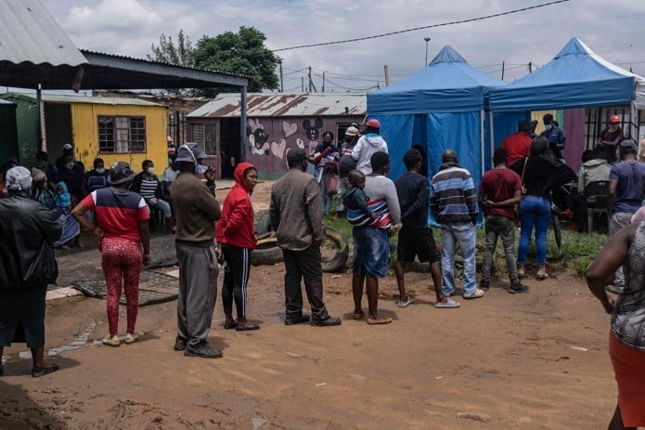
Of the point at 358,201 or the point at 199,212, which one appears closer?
the point at 199,212

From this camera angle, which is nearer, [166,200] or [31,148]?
[166,200]

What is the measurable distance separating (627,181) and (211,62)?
3199cm

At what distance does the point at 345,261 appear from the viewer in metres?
10.0

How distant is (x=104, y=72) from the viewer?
12.1 metres

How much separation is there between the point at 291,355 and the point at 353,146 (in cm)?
759

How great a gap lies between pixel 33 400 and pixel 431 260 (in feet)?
15.5

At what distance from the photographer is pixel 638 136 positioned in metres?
11.8

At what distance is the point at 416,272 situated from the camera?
979 cm

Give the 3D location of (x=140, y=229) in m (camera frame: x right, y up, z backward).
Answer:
(-1.58, -0.13, -6.29)

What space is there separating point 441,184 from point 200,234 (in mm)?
3176

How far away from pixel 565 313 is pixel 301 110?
19455 millimetres

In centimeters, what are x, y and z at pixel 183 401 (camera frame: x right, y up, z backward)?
(-95, -127, -491)

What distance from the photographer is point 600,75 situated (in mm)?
10981

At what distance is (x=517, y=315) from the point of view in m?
7.97

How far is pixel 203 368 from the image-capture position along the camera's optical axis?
5.82m

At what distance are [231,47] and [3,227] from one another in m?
33.8

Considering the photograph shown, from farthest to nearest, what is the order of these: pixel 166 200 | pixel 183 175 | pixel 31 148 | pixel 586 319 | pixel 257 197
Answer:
1. pixel 257 197
2. pixel 31 148
3. pixel 166 200
4. pixel 586 319
5. pixel 183 175

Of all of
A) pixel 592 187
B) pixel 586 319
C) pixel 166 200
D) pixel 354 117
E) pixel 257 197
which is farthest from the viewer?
pixel 354 117

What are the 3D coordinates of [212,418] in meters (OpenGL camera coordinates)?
(-0.70, -1.29, -4.56)

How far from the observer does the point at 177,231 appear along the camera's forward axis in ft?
20.5

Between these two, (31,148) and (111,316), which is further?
(31,148)

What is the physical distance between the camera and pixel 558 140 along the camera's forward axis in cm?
1258
